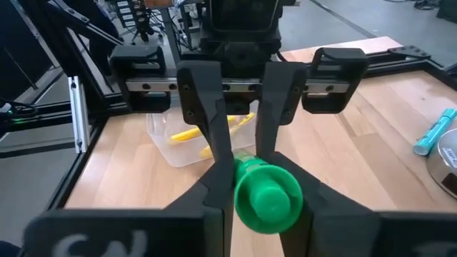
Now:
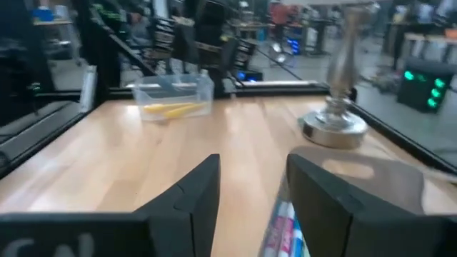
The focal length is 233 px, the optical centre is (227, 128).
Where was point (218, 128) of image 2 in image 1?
hidden
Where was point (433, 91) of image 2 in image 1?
out of view
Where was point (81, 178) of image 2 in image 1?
out of view
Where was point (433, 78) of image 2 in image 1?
out of view
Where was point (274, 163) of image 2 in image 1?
out of view
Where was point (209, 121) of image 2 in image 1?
hidden
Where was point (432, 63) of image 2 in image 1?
out of view
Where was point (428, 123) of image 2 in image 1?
out of view
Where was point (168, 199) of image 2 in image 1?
on the gripper
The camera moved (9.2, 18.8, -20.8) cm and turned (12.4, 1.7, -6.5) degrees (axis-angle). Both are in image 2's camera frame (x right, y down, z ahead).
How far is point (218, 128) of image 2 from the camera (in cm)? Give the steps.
Same point in image 1: hidden, so can't triangulate
Depth by eye ≈ 49.5 cm
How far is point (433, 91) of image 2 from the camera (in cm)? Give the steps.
Same point in image 1: out of view, so can't triangulate
Depth by eye ≈ 270.7 cm
